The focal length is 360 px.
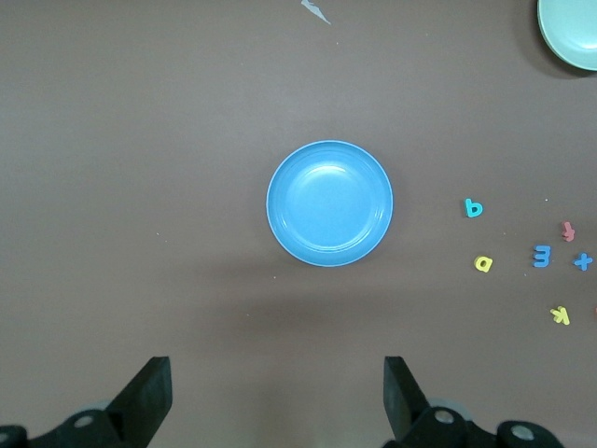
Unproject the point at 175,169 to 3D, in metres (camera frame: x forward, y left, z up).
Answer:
(0.576, 0.200, 0.094)

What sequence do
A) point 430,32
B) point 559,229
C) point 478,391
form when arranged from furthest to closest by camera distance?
1. point 478,391
2. point 559,229
3. point 430,32

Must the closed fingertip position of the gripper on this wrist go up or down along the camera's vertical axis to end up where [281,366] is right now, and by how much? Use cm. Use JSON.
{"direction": "down", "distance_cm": 17.9}

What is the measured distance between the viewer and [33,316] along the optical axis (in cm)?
61.4

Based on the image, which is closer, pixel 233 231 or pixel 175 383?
pixel 233 231

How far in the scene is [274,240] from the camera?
595 mm

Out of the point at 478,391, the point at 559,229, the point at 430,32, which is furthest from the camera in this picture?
the point at 478,391

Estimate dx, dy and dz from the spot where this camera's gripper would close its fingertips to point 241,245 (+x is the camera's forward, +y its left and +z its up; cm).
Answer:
(43.2, 8.9, 3.4)

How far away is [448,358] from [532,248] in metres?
0.235

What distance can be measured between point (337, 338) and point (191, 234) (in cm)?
30.2

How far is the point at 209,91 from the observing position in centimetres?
55.7

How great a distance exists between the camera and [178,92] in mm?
557

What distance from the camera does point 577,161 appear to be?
57.6 cm

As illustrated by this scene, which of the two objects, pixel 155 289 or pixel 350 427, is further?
pixel 350 427

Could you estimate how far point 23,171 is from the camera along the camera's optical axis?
576 millimetres

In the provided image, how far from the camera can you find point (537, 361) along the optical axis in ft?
2.065

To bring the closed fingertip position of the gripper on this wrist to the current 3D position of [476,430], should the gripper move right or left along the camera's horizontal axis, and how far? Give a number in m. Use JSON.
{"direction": "right", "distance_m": 0.062}

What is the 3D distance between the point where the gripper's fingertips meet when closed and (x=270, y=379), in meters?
0.512

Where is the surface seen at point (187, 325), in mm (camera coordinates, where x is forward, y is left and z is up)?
(617, 196, -166)

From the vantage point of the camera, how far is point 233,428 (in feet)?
2.127

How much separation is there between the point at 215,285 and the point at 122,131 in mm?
287

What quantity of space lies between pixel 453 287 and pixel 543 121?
299 millimetres

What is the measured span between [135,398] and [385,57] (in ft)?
1.859

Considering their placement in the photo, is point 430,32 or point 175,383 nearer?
point 430,32

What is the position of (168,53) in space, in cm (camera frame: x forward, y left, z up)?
(54.8, 20.3, 26.6)

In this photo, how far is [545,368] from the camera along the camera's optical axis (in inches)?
24.84

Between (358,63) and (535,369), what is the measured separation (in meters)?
0.602
